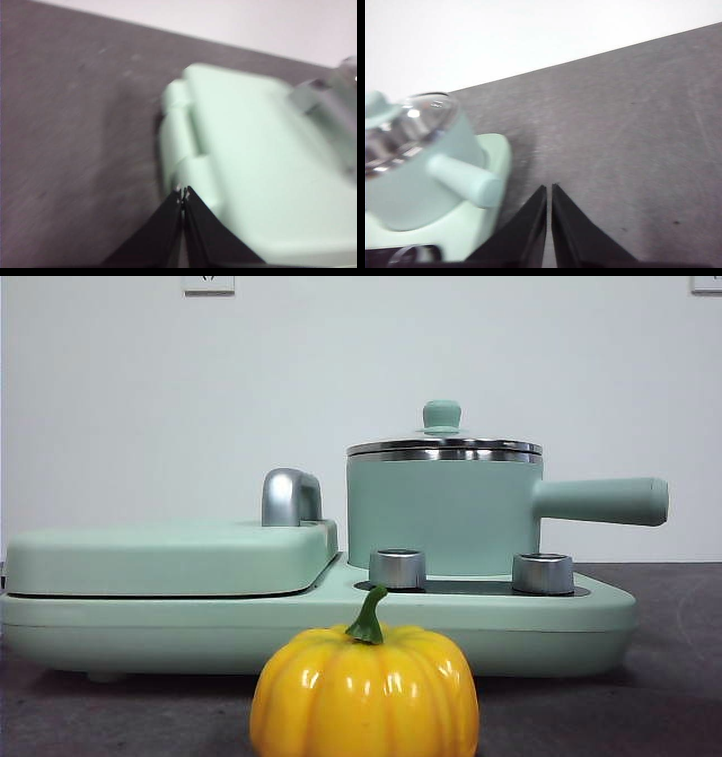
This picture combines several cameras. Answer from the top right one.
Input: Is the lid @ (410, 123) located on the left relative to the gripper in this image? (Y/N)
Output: Y.
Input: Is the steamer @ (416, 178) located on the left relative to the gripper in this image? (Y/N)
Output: Y.
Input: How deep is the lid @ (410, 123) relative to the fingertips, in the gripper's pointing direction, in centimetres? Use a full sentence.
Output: In the pointing direction, the distance still to close between the jaws and the lid @ (410, 123) is 17.1 cm.
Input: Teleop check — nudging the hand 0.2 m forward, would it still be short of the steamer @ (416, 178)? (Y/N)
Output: N.
